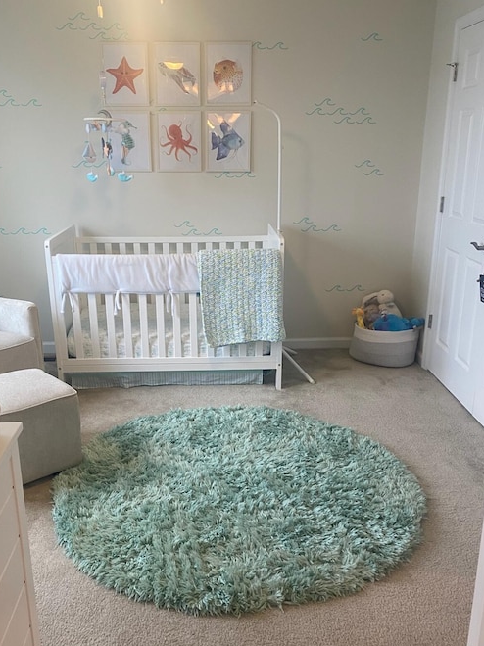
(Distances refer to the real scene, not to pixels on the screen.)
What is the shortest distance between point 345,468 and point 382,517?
357mm

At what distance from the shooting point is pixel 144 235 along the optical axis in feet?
13.1

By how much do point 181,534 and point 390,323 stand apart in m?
2.23

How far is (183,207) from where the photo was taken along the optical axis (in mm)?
3971

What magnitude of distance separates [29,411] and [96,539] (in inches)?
23.8

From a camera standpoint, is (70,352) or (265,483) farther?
(70,352)

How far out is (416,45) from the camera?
377cm

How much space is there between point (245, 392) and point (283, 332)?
420mm

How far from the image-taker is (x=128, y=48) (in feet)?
12.1

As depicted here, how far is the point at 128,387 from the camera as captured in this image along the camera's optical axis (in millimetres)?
3506

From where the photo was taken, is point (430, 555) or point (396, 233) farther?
point (396, 233)

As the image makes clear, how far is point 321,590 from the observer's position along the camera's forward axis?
187 centimetres

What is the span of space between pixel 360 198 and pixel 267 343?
1224 mm

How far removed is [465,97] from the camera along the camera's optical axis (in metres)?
3.29

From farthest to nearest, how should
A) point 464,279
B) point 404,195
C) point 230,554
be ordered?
point 404,195
point 464,279
point 230,554

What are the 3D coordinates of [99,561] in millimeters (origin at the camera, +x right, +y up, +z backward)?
(-479, -800, -1979)

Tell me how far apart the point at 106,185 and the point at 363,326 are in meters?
1.91

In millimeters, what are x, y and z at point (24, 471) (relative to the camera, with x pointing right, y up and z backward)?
(-886, -604, -2407)

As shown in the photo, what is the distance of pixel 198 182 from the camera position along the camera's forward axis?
3.94 meters

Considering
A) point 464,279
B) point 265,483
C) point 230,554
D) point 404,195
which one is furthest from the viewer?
point 404,195

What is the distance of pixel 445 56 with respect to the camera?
3564 millimetres

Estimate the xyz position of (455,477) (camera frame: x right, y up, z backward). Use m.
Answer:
(0.91, -0.66, -2.57)

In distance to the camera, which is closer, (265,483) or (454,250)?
(265,483)
